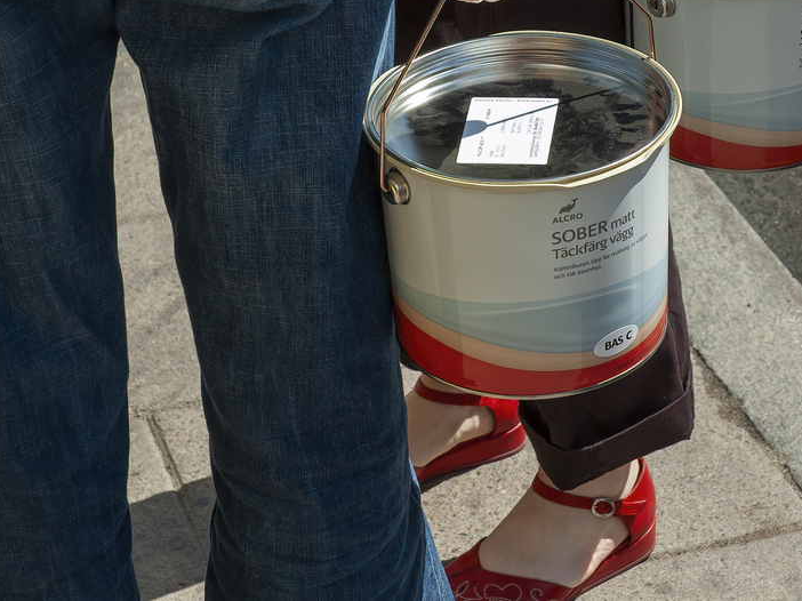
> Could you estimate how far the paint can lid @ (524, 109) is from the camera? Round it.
~5 ft
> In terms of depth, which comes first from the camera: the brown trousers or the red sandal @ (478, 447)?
the brown trousers
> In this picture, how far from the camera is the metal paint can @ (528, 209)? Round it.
~5 ft
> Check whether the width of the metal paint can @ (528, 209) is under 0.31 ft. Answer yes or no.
no
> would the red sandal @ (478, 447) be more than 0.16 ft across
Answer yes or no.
yes
